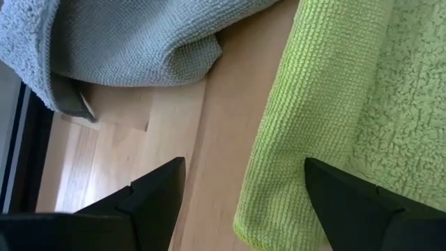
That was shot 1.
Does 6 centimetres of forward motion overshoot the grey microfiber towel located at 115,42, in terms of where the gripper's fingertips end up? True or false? true
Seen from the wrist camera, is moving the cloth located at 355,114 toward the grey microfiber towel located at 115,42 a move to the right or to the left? left
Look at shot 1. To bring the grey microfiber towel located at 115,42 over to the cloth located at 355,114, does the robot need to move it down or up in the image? down
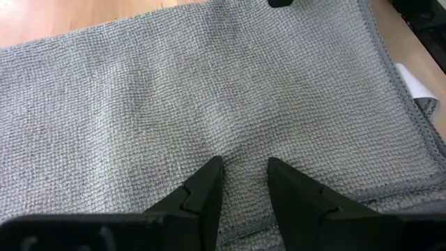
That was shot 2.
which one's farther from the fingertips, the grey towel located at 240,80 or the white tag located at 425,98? the white tag
